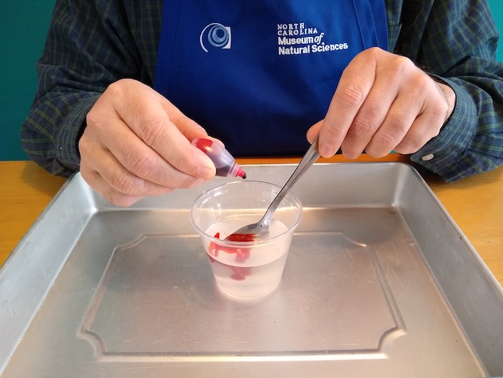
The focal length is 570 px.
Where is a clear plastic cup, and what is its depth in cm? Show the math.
Position in the image: (245, 255)
Endpoints: (238, 182), (255, 299)
Span in pixels = sqrt((255 - 238)**2 + (299 - 182)**2) = 118 px
Real span ~ 9.8 cm
Distance = focal length * real span / span in pixels = 570 * 9.8 / 118 = 47.3 cm
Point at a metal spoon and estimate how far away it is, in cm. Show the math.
Position in the image: (267, 217)
Endpoints: (228, 239), (317, 136)
Span in pixels = sqrt((317 - 228)**2 + (239 - 136)**2) = 136 px
Real span ~ 11.9 cm
Distance = focal length * real span / span in pixels = 570 * 11.9 / 136 = 49.9 cm
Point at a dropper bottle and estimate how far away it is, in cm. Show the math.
Position in the image: (220, 158)
Endpoints: (196, 138), (245, 178)
Span in pixels = sqrt((245 - 196)**2 + (178 - 138)**2) = 63 px
Real span ~ 4.9 cm
Distance = focal length * real span / span in pixels = 570 * 4.9 / 63 = 44.3 cm
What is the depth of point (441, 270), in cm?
48.2
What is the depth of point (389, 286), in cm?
47.9
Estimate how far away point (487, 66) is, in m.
0.630
